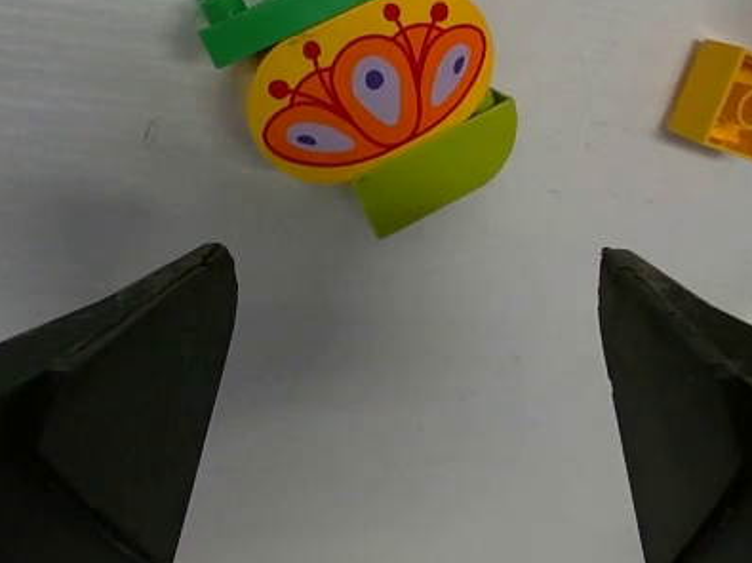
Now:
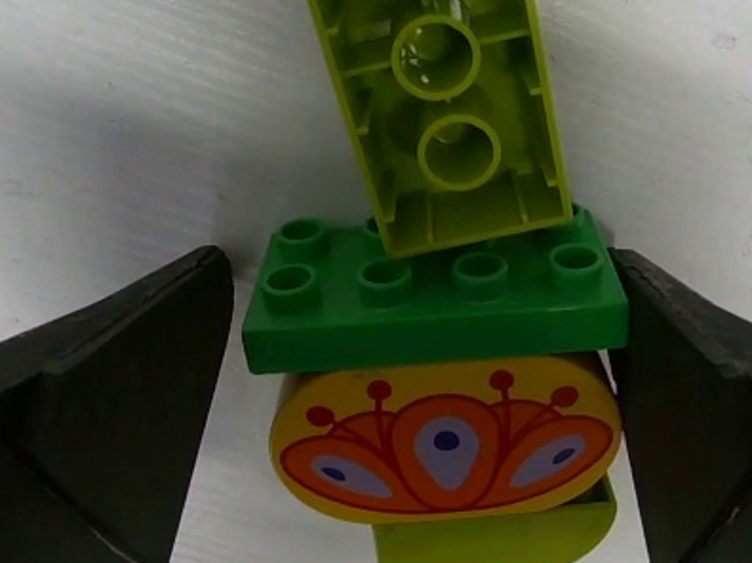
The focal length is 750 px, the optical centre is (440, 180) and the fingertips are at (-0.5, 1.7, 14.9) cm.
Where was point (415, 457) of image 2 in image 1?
[359, 103]
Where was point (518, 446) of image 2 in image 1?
[425, 66]
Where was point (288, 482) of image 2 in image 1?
[276, 160]
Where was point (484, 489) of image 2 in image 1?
[416, 116]
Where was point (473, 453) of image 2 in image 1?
[396, 85]
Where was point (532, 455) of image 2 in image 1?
[437, 72]
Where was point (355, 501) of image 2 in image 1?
[330, 160]
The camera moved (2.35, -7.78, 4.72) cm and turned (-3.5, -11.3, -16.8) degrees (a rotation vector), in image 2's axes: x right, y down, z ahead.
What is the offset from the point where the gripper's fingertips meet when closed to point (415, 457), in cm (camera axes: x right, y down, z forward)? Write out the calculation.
Same point in image 1: (359, 103)
Lens distortion: small
With the camera's turn undone = (359, 103) rotated by (3.5, 11.3, 16.8) degrees = (538, 58)
Disparity in y = 58 - 457 = -399 px
Pixels from centre = 58 - 180 = -122 px
Depth = (focal length * move down - pixels from centre * move ahead) / disparity = (750 * (-7.78) - (-122) * 4.72) / (-399) = (-5835 - (-575.84)) / (-399) = -5259.16 / (-399) = 13.2 cm
Right of the camera = (x - centre x) * depth / focal length = (415 - 440) * 13.2 / 750 = -0.4 cm
Down from the camera = (y - centre y) * depth / focal length = (457 - 180) * 13.2 / 750 = 4.9 cm
From the fingertips = (right, down, depth) - fingertips = (-0.4, 4.9, 13.2) - (-0.5, 1.7, 14.9) = (0.1, 3.2, -1.7) cm
Between the fingers? maybe
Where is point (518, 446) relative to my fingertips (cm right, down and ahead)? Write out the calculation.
Same point in image 1: (425, 66)
Lens distortion: small
With the camera's turn undone = (425, 66) rotated by (3.5, 11.3, 16.8) degrees = (615, 39)
Disparity in y = 39 - 446 = -407 px
Pixels from centre = 39 - 180 = -141 px
Depth = (focal length * move down - pixels from centre * move ahead) / disparity = (750 * (-7.78) - (-141) * 4.72) / (-407) = (-5835 - (-665.52)) / (-407) = -5169.48 / (-407) = 12.7 cm
Right of the camera = (x - centre x) * depth / focal length = (518 - 440) * 12.7 / 750 = 1.3 cm
Down from the camera = (y - centre y) * depth / focal length = (446 - 180) * 12.7 / 750 = 4.5 cm
From the fingertips = (right, down, depth) - fingertips = (1.3, 4.5, 12.7) - (-0.5, 1.7, 14.9) = (1.8, 2.8, -2.2) cm
Between the fingers? maybe
